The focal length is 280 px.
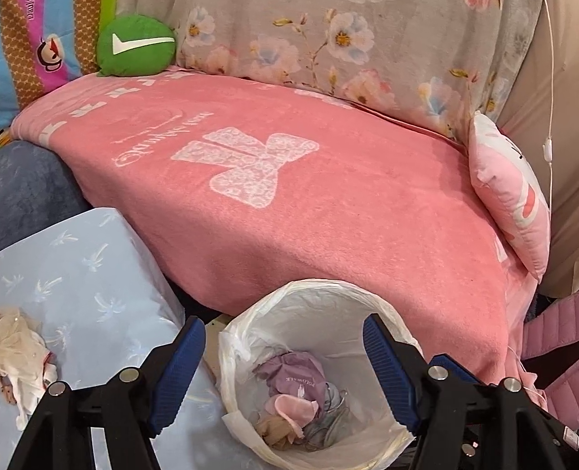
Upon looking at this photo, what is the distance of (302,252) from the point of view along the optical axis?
1.223ft

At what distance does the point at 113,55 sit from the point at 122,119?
1.841 ft

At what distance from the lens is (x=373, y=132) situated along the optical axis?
70.2 centimetres

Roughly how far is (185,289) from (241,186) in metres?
0.24

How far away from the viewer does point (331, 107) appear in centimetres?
77.4

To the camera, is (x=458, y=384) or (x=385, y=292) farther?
(x=385, y=292)

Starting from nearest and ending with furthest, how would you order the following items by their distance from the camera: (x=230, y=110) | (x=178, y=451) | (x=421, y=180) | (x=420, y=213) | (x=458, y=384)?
1. (x=458, y=384)
2. (x=178, y=451)
3. (x=420, y=213)
4. (x=421, y=180)
5. (x=230, y=110)

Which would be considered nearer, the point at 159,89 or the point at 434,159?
the point at 434,159

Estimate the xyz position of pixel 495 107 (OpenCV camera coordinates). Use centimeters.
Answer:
(63.0, -39.9, 60.1)

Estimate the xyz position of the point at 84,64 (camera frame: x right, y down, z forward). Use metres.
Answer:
(-0.818, -0.702, 0.716)

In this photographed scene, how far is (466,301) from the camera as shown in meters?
0.35

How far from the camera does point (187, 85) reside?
0.78m

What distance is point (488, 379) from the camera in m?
0.32

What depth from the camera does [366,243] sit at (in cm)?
39.7

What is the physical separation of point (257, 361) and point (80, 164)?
55.5 cm

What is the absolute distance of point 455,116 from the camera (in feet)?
2.35

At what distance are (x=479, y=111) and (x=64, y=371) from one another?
109.9 cm

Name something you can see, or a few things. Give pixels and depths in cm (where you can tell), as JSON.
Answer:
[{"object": "pink scrap", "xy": [294, 406], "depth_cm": 37.7}, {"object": "tan wad", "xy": [277, 427], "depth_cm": 34.7}, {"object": "bin", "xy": [395, 326]}, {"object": "white dress", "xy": [12, 357]}, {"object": "crumpled purple wrapper", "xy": [292, 373], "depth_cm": 42.1}, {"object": "pink blanket", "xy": [323, 204], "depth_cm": 44.3}]
